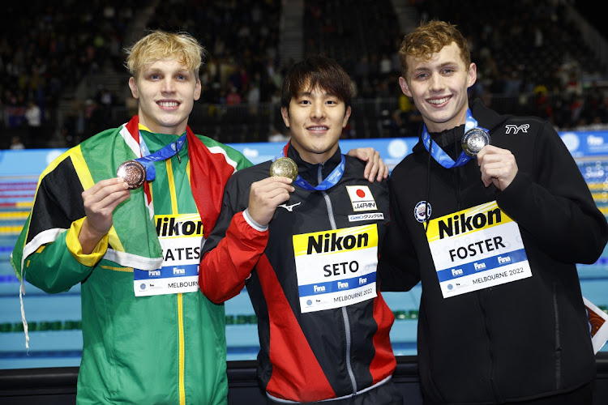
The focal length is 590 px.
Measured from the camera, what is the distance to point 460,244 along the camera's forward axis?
2.23 meters

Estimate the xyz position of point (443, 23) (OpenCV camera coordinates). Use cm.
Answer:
(56, -72, 237)

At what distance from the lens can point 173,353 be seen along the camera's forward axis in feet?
7.23

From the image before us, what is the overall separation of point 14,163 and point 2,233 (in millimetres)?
2200

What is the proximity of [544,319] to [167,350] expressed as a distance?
1.38 meters

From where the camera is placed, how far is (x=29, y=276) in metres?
2.22

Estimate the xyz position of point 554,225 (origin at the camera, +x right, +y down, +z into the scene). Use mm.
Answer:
(837, 77, 1969)

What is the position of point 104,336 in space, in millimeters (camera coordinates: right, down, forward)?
(-746, 501, 2195)

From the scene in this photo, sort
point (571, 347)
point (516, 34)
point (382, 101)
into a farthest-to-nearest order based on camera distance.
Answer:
point (516, 34)
point (382, 101)
point (571, 347)

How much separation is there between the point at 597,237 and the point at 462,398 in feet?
2.47

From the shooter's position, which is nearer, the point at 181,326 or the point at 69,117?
the point at 181,326

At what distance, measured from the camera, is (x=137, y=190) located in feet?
7.29

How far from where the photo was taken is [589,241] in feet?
6.68

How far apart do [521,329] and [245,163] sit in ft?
4.30

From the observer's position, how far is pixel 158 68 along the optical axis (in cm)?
233

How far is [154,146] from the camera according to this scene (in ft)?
7.75

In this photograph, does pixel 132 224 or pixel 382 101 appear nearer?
pixel 132 224

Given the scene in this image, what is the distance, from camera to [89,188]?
80.4 inches

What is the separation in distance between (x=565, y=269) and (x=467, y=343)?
1.51 ft

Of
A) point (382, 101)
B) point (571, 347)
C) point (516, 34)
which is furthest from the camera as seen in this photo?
point (516, 34)

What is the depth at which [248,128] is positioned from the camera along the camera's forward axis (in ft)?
43.7

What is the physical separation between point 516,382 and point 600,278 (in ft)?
15.4

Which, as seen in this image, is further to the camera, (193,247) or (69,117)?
(69,117)
